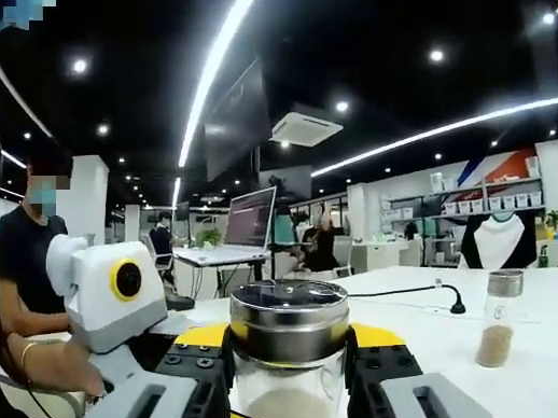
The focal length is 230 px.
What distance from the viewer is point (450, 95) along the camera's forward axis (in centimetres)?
236.1

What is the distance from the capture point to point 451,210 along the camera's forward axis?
3842mm

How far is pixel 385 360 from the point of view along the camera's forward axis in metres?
0.062

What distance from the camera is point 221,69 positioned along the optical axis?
91.05 inches

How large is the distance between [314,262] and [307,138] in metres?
2.106

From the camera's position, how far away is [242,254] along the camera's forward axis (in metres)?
0.779

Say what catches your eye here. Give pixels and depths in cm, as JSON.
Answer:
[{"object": "seasoning bottle", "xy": [290, 370], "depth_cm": 7.3}]

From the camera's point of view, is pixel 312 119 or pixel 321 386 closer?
pixel 321 386

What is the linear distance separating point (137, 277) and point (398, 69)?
314.1cm

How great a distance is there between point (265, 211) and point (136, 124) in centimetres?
366.5

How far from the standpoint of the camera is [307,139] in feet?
11.780

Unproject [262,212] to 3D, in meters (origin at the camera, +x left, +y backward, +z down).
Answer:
(0.062, -0.842, 0.014)

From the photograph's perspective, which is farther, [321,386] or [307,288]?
[307,288]

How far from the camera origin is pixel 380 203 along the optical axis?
210.73 inches

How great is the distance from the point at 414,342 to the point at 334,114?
3334 mm

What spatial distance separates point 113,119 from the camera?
283.6 cm

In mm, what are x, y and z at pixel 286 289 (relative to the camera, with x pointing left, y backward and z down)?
(-3, -105, 38)

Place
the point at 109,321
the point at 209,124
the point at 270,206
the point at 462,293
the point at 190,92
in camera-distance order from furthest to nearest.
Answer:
1. the point at 190,92
2. the point at 209,124
3. the point at 270,206
4. the point at 462,293
5. the point at 109,321
